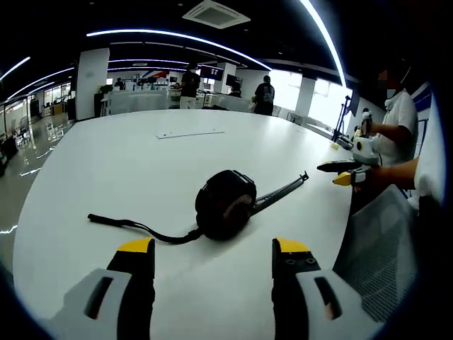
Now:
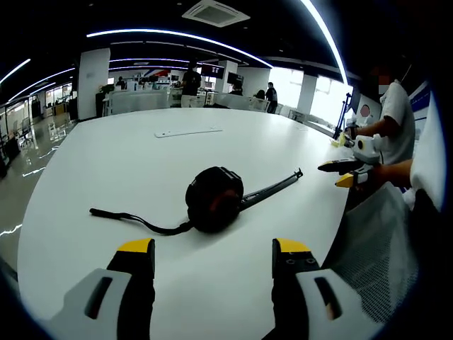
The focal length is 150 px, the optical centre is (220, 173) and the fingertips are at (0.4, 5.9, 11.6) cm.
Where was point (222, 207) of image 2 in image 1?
[234, 213]
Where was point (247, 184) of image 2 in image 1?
[258, 188]
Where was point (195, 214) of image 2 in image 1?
[204, 220]
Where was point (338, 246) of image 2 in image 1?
[345, 251]
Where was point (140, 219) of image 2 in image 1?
[144, 227]
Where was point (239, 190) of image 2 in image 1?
[253, 194]
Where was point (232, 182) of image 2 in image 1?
[247, 186]
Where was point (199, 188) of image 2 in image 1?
[211, 192]
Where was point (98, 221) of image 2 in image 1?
[98, 227]
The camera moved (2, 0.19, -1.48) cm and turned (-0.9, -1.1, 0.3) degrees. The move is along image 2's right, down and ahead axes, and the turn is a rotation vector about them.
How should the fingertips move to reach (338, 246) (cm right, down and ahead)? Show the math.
Match in image 1: (345, 251)
Lens distortion: too large to triangulate
Estimated depth ≈ 20.5 cm
Right of the camera ≈ 23.9 cm
Down from the camera ≈ 14.6 cm
Offset = (right, down, depth) − fingertips = (23.9, 14.6, 20.5) − (0.4, 5.9, 11.6) = (23.5, 8.7, 8.9) cm
Between the fingers? no
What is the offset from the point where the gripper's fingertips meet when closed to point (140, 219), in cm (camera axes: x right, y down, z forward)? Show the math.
Match in image 1: (144, 227)
Lens distortion: too large to triangulate
Estimated depth ≈ 19.3 cm
Right of the camera ≈ -11.9 cm
Down from the camera ≈ 6.9 cm
Offset = (right, down, depth) − fingertips = (-11.9, 6.9, 19.3) − (0.4, 5.9, 11.6) = (-12.3, 1.0, 7.7) cm
Between the fingers? no
